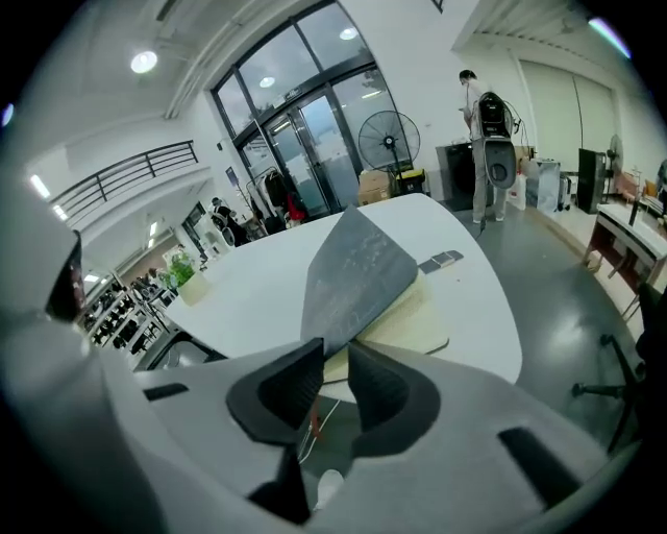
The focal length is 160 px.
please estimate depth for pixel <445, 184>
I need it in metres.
1.836 m
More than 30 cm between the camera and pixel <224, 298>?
yes
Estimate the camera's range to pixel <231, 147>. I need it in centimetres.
294.2 cm
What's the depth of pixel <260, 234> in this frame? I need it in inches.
157.5 in
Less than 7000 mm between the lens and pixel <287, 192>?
yes
